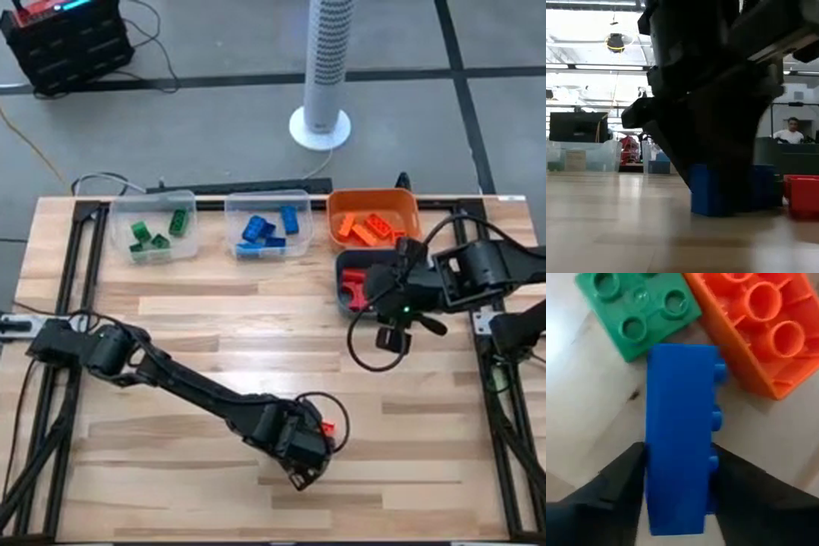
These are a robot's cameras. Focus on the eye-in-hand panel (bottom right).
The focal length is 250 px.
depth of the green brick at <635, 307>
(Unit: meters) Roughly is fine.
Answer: Roughly 0.08 meters
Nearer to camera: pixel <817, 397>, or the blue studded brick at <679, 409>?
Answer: The blue studded brick at <679, 409>
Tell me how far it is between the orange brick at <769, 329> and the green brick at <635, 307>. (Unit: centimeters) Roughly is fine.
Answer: Roughly 5 centimeters
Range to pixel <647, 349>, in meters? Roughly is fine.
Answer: Roughly 0.09 meters
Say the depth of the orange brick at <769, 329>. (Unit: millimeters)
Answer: Roughly 92 millimeters
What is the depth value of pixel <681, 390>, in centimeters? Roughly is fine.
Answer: Roughly 8 centimeters
